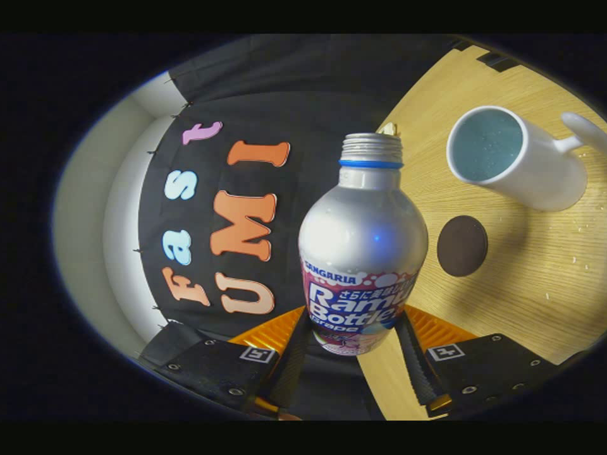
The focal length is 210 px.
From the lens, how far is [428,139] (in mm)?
234

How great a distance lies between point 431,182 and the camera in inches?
9.07

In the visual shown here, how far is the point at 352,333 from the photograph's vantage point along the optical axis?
0.103 m

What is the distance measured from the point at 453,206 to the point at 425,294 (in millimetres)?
133

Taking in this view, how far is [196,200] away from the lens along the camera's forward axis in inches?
27.75

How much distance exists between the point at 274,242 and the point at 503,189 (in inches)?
26.39

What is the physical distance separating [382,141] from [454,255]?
176mm

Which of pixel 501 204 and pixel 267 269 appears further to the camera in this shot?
pixel 267 269

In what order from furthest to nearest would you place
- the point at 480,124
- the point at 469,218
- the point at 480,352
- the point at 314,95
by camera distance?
the point at 314,95, the point at 469,218, the point at 480,124, the point at 480,352

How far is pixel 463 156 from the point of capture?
0.297 ft

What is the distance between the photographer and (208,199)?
0.698m

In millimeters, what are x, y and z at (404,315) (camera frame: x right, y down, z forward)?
(60, 63, 105)

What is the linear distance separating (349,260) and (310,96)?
0.768m

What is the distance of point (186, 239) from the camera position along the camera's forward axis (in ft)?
2.394

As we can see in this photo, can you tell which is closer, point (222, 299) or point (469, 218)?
point (469, 218)

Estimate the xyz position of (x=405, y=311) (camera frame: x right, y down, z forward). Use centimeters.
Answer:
(6.2, 6.2, 10.9)

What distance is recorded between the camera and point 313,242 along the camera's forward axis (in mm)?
88
